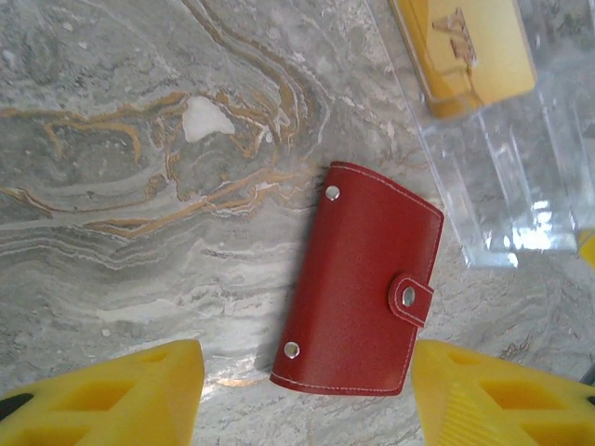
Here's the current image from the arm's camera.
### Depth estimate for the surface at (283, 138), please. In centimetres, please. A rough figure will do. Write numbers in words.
seventeen centimetres

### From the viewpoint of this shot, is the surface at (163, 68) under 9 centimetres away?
no

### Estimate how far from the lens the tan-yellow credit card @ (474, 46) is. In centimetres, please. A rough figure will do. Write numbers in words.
nineteen centimetres

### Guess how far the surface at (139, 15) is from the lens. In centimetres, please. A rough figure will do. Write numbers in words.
fourteen centimetres

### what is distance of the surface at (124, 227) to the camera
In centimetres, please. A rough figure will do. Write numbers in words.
thirteen centimetres

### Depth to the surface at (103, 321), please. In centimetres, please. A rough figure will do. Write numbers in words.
thirteen centimetres

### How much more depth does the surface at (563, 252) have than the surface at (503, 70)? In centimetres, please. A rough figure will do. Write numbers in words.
thirteen centimetres

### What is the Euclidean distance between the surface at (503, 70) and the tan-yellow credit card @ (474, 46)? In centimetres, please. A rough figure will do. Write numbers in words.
two centimetres

